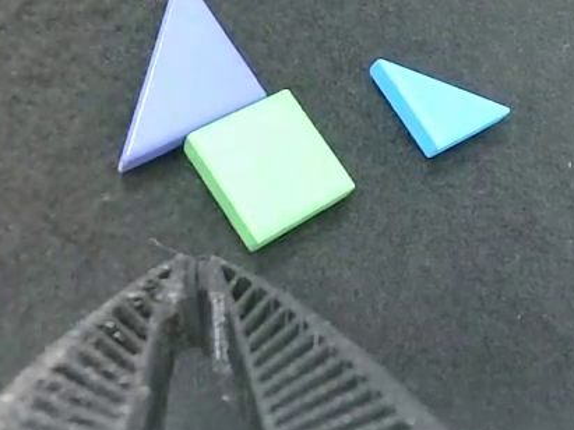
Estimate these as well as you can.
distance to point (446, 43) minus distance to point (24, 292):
7.0 centimeters
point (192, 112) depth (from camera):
17.3 centimeters
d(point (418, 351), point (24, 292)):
10.4 centimeters
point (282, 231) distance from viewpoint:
16.9 centimeters
